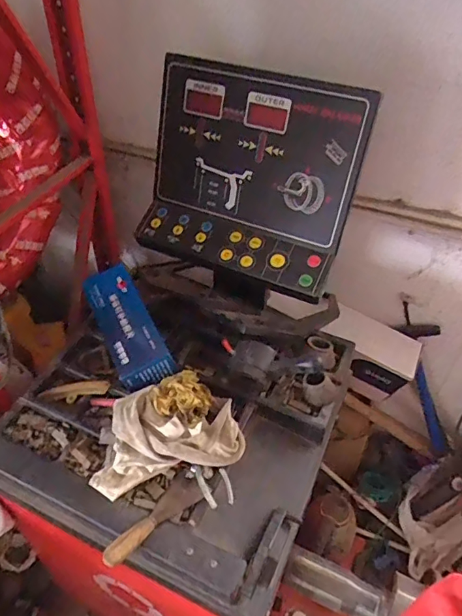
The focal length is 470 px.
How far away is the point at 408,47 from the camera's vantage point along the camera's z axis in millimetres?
756

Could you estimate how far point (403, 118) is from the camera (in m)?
0.845

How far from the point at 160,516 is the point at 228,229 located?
0.492 m

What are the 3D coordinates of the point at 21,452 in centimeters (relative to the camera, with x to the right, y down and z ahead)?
(-35.7, 24.6, 80.6)

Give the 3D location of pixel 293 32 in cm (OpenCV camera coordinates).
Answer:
(12.5, -55.1, 94.5)

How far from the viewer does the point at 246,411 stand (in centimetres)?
86.0

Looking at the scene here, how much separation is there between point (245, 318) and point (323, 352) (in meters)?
0.158

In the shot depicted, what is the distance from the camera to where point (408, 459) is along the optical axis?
4.434 ft

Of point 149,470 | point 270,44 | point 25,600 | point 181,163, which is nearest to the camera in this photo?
point 149,470

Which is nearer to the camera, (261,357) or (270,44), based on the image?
(261,357)

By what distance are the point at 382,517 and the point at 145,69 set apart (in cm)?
133.4

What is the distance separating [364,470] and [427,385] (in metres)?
0.303

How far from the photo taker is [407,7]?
712mm

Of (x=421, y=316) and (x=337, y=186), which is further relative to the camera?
(x=421, y=316)

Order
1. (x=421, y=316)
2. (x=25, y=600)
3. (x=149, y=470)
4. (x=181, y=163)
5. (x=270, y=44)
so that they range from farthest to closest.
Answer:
(x=25, y=600)
(x=421, y=316)
(x=270, y=44)
(x=181, y=163)
(x=149, y=470)

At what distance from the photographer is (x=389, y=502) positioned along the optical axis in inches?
51.77

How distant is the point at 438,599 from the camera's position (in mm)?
388

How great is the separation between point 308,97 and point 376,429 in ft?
3.107

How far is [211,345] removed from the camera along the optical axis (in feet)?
3.116

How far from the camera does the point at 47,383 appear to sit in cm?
89.0

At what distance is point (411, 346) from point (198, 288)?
533 mm

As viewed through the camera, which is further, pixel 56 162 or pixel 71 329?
pixel 71 329

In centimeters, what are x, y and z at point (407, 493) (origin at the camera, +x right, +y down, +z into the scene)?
(49.0, 51.5, 131.2)
